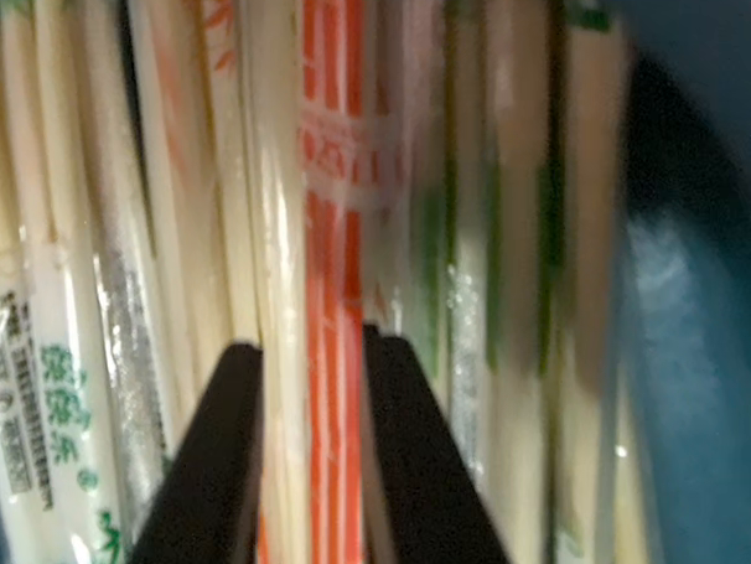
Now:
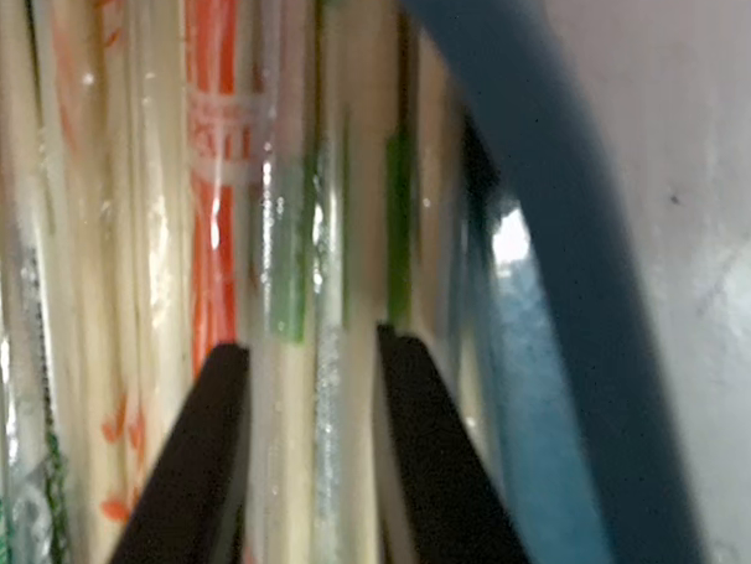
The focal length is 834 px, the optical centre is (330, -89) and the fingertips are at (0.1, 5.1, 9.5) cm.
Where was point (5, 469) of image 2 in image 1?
[122, 501]
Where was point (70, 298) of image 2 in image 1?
[180, 326]
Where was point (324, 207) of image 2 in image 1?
[463, 232]
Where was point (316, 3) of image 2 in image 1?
[451, 17]
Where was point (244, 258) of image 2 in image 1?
[373, 285]
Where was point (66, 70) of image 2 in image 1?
[171, 95]
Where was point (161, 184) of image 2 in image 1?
[282, 211]
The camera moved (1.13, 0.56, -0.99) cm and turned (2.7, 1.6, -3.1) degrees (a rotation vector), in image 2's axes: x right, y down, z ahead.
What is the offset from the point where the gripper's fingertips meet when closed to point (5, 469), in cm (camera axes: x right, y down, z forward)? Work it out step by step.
Same point in image 1: (122, 501)
Lens distortion: small
With the camera's turn undone = (122, 501) rotated by (-2.7, -1.6, 3.1) degrees = (55, 554)
Disparity in y = 554 - 469 = 85 px
Pixels from centre = 554 - (-89) = 643 px
Depth = (focal length · move down - pixels from centre · move ahead) / disparity = (834 · 0.56 - 643 · (-0.99)) / 85 = (467.04 - (-636.57)) / 85 = 1103.61 / 85 = 13.0 cm
Right of the camera ≈ -5.0 cm
Down from the camera ≈ 8.2 cm
From the fingertips = (right, down, depth) - fingertips = (-5.0, 8.2, 13.0) - (0.1, 5.1, 9.5) = (-5.1, 3.1, 3.5) cm
If I closed now, would that point be between the fingertips? no
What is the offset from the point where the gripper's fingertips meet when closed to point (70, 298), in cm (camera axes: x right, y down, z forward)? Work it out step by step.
Same point in image 1: (180, 326)
Lens distortion: small
With the camera's turn undone = (180, 326) rotated by (-2.7, -1.6, 3.1) degrees = (128, 369)
Disparity in y = 369 - 298 = 71 px
Pixels from centre = 369 - (-89) = 458 px
Depth = (focal length · move down - pixels from centre · move ahead) / disparity = (834 · 0.56 - 458 · (-0.99)) / 71 = (467.04 - (-453.42)) / 71 = 920.46 / 71 = 13.0 cm
Right of the camera ≈ -4.1 cm
Down from the camera ≈ 5.6 cm
From the fingertips = (right, down, depth) - fingertips = (-4.1, 5.6, 13.0) - (0.1, 5.1, 9.5) = (-4.2, 0.5, 3.5) cm
If I closed now, would that point be between the fingertips? no
